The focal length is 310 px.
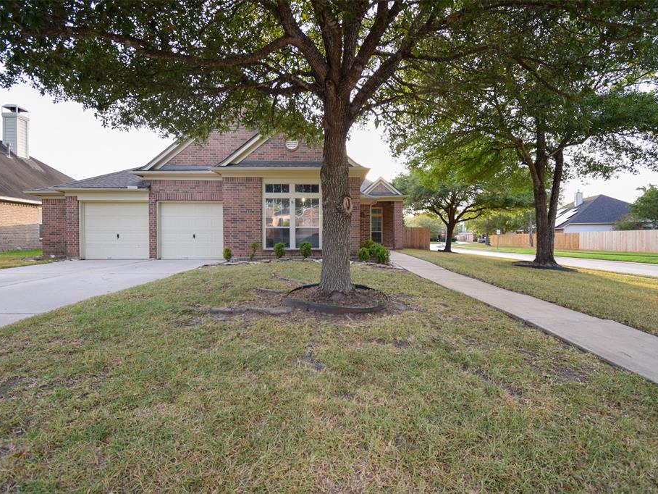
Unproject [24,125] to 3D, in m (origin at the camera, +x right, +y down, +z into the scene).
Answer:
(-20.55, -8.18, 20.40)

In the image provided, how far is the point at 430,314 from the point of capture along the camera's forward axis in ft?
14.1

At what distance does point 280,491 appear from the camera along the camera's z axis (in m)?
1.48

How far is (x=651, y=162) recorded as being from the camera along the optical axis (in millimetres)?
9375

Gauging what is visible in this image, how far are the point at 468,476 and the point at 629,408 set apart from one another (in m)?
1.53

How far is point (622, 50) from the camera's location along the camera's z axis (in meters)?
4.22

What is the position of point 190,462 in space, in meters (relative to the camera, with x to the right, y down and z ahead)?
(-0.74, 1.15, 1.63)

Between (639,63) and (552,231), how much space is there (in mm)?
6588

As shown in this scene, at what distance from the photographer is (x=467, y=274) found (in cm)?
853

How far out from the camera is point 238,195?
11.2 metres

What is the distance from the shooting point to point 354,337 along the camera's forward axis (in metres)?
3.39

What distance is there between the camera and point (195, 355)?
2899mm

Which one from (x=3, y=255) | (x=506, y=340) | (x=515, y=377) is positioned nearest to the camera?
(x=515, y=377)

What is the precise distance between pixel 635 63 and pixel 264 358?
7.18 meters

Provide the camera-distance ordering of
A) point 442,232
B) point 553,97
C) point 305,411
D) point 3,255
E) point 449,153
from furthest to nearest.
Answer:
point 442,232 → point 3,255 → point 449,153 → point 553,97 → point 305,411

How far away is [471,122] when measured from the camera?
813cm

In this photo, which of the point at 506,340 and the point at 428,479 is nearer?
the point at 428,479

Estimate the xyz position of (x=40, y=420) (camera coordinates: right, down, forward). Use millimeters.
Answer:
(-1877, 1128, 1971)

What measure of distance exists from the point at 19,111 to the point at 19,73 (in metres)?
23.3

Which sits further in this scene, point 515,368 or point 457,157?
point 457,157

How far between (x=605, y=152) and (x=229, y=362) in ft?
42.7

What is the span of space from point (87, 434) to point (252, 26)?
5947 mm

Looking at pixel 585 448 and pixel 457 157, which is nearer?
pixel 585 448
